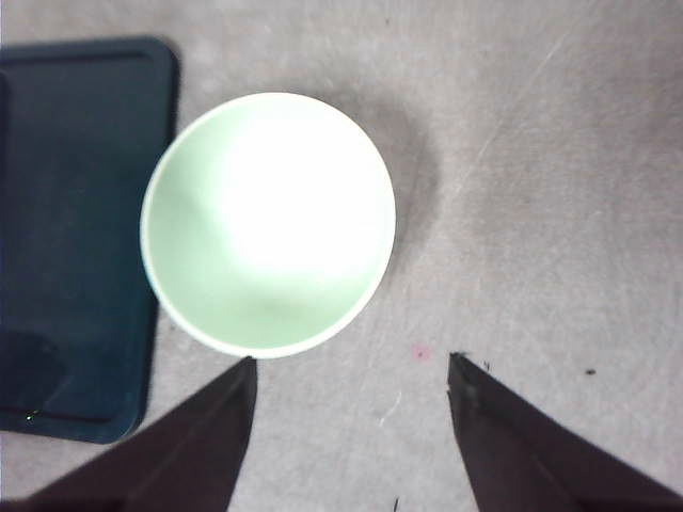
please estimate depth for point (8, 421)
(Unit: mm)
about 316 mm
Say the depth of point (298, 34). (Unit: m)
about 0.315 m
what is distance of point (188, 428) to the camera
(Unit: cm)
about 8.7 cm
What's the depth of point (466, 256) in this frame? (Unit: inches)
about 11.0 in
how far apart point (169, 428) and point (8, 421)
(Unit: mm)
about 309 mm
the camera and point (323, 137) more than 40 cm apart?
nope
